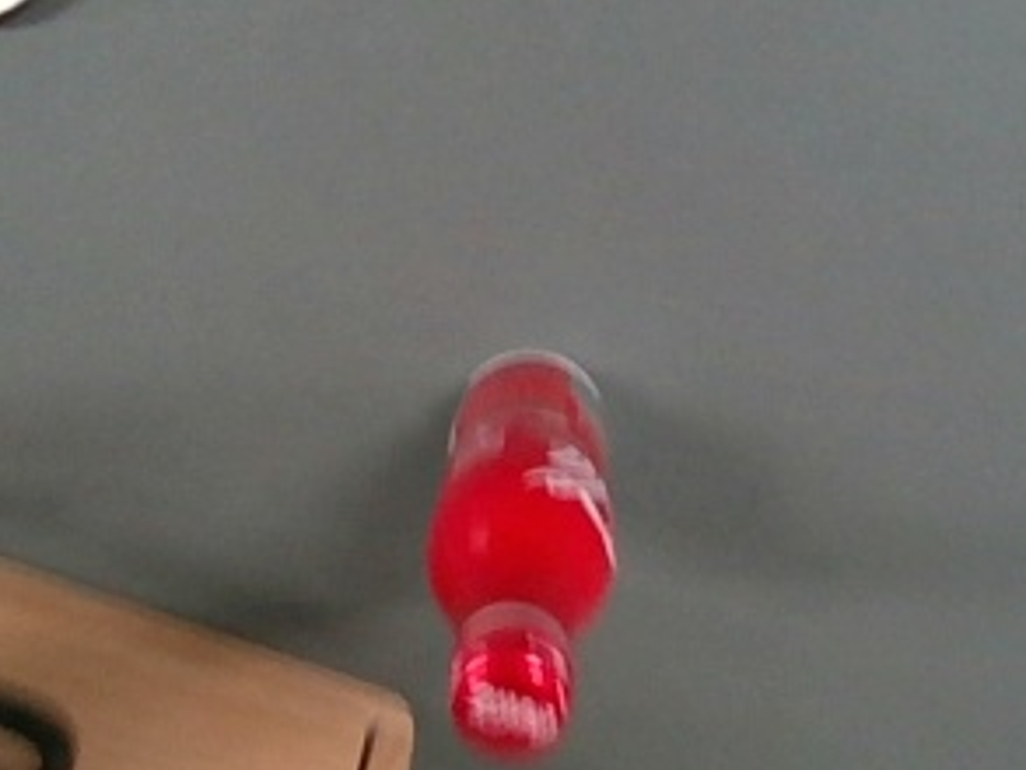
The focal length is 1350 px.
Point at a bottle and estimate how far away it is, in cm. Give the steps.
Position in the image: (527, 516)
Endpoints: (428, 554), (614, 554)
Size in the image = 614 - 428 = 186 px
Real size ~ 4.9 cm
Distance from the camera = focal length * real size / size in the image = 1350 * 4.9 / 186 = 35.6 cm
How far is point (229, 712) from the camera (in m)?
0.447
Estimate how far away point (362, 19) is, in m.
0.409
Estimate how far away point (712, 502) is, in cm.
47.2
